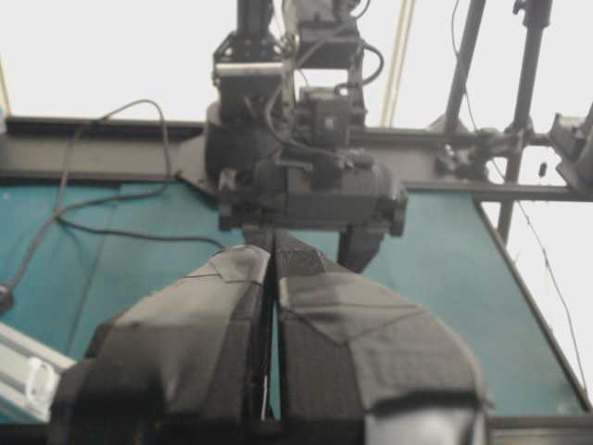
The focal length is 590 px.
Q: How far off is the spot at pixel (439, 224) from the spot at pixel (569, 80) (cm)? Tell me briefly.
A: Best guess: 100.4 centimetres.
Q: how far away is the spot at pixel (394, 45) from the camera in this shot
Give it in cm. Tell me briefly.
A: Somewhere near 150.1 centimetres.
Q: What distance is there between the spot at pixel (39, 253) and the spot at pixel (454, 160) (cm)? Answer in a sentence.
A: They're about 60.0 centimetres apart.
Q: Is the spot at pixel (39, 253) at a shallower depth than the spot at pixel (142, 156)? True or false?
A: True.
